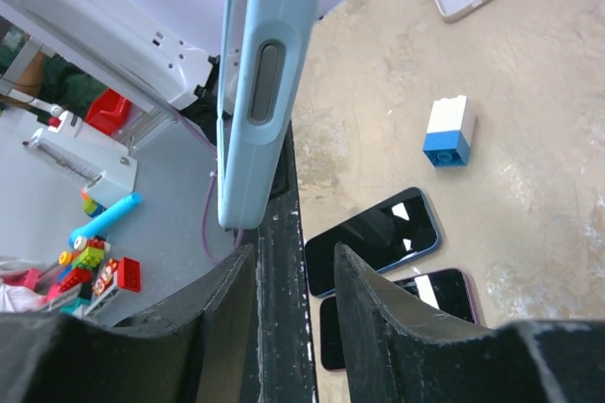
Prompt: From this photo, how wide is the blue block at pixel (x=444, y=149)? Reply in plain English.
Response: Roughly 4.4 cm.

Prompt: Which is more close to camera, the blue block at pixel (x=444, y=149) or the phone case at pixel (x=452, y=16)? Reply in plain English.
Response: The blue block, I think.

